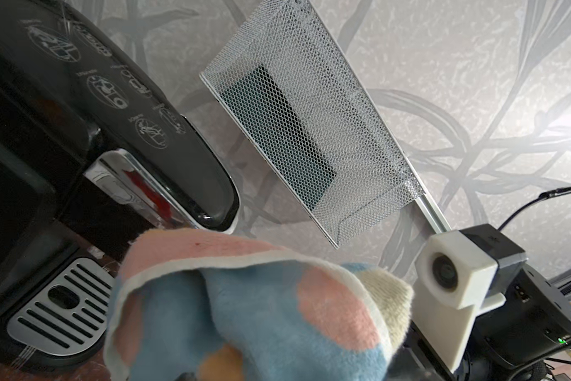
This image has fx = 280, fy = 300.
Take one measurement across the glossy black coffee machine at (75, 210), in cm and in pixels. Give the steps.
Real span ≈ 28.5 cm
Edges: (75, 10), (75, 365)
Span in the image = 365 - 10 = 355 px
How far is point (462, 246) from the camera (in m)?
0.163
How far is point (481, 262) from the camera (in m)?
0.155
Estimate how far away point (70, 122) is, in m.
0.156
